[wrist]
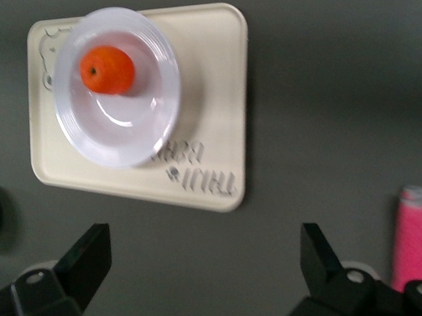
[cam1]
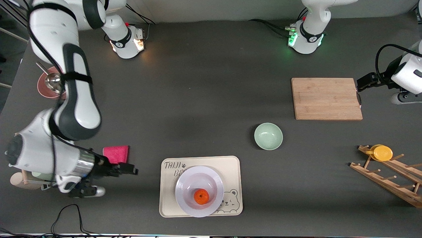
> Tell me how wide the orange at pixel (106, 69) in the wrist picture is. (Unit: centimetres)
Around 7 centimeters
